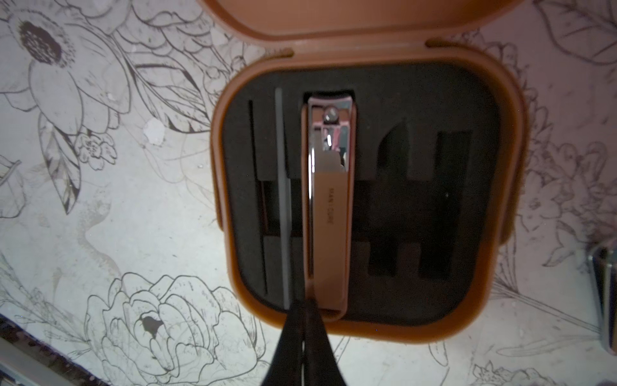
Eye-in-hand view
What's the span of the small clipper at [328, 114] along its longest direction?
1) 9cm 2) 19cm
1)
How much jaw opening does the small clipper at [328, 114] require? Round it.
2cm
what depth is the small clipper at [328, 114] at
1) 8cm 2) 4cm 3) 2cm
1)
